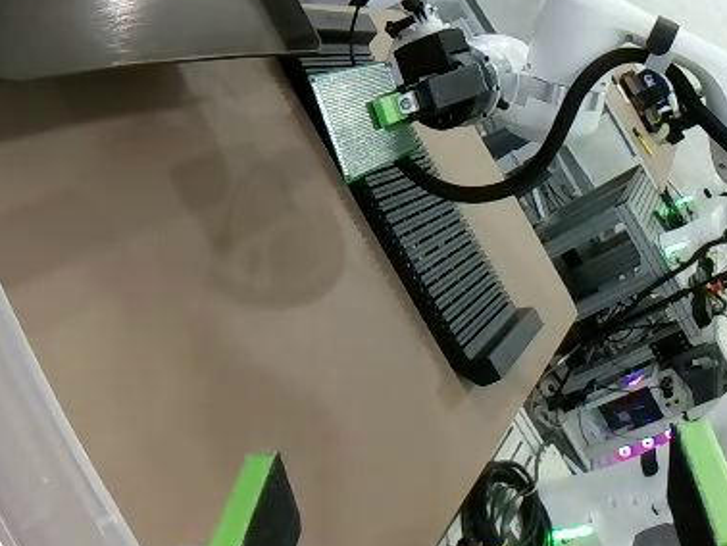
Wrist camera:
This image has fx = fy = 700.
The spot at pixel (281, 235) — depth? -> 0.66 m
Determine the distance from the spot at pixel (689, 310) to the spot at pixel (668, 287). -> 0.12 m
Find the difference in distance from the camera, the spot at pixel (508, 18) versus the spot at pixel (668, 287). -> 1.48 m
How far into the scene is the spot at pixel (631, 398), counting from the camera? -> 2.71 m
quick check: the spot at pixel (689, 310) or the spot at pixel (91, 93) closer to cam? -> the spot at pixel (91, 93)
In this picture, how far from the camera is the spot at pixel (381, 418)? -> 0.65 m
So how far is the spot at pixel (281, 235) from the spot at pixel (508, 18)? -> 3.79 m
